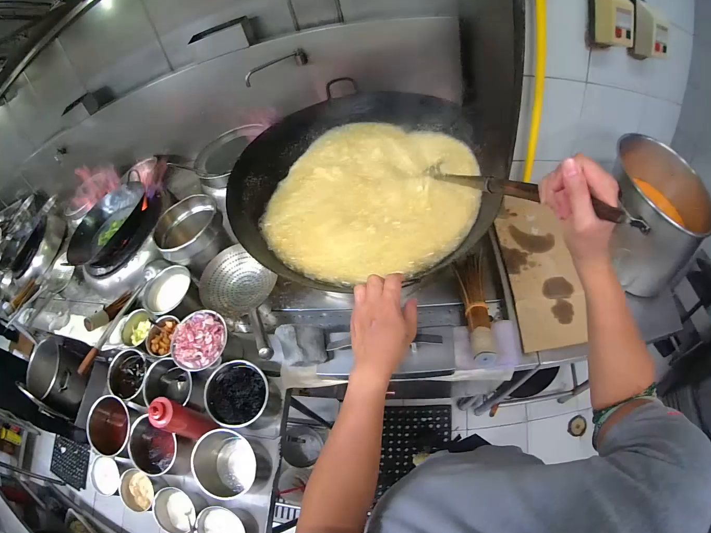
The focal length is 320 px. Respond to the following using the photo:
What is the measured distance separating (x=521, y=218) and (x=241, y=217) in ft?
2.604

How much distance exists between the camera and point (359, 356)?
43.3 cm

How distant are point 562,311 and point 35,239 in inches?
102.23

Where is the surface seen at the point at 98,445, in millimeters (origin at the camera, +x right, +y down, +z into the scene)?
(-677, 506, 558)

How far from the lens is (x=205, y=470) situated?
0.533 metres

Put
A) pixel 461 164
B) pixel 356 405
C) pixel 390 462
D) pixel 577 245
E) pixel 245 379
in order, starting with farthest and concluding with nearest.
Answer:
pixel 390 462 → pixel 461 164 → pixel 245 379 → pixel 356 405 → pixel 577 245

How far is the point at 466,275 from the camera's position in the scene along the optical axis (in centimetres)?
78.7

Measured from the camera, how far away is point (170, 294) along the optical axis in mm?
823

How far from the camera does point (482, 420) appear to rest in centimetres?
133.9

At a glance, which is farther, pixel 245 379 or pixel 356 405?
pixel 245 379

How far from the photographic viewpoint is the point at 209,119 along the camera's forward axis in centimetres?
114.9

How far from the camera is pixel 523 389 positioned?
129.3cm

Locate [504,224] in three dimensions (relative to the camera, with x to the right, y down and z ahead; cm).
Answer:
(43.8, -11.8, 86.5)

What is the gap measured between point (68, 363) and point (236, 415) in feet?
4.129

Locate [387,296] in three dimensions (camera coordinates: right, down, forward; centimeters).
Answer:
(4.5, 4.1, 44.6)

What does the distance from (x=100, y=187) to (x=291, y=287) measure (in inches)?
49.95

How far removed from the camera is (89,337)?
871 mm

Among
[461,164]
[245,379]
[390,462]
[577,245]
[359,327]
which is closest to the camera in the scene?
[577,245]

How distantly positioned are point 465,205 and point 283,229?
424 millimetres

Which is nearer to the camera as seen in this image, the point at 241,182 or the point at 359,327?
the point at 359,327

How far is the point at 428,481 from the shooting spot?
348 mm

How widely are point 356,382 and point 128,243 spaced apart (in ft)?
3.576

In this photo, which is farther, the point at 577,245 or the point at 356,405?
the point at 356,405
